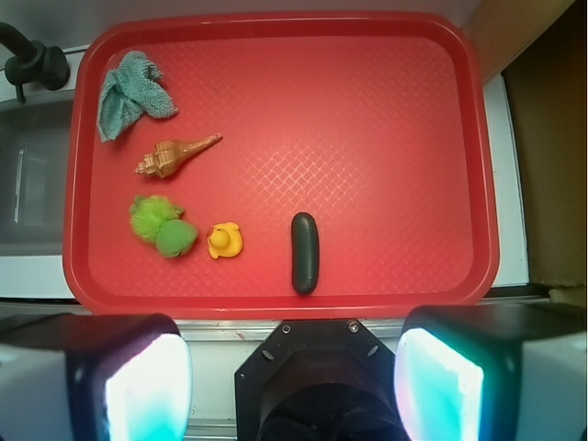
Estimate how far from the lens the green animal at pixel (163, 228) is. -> 10.4 in
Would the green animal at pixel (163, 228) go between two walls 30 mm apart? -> no
